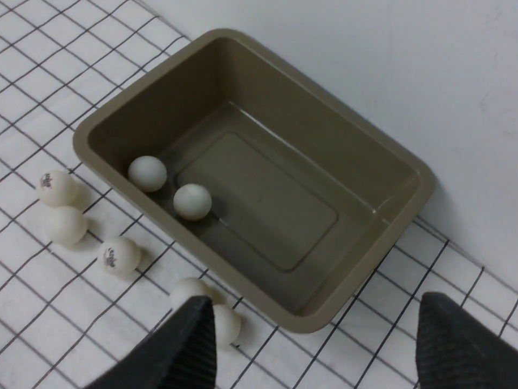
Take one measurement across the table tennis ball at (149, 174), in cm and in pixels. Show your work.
True size: about 3.9 cm
Opposite edges: (133, 161), (162, 185)
Size in the image = sqrt((162 - 133)^2 + (185 - 161)^2) = 38 px
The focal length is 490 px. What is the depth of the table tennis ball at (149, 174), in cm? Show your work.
Depth = focal length * true size / size in the image = 490 * 3.9 / 38 = 50.3 cm
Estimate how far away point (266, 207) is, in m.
0.557
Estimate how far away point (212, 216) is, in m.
0.544
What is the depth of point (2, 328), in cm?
46.8
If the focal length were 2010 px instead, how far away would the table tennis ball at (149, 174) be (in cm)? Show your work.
Depth = focal length * true size / size in the image = 2010 * 3.9 / 38 = 206.3 cm
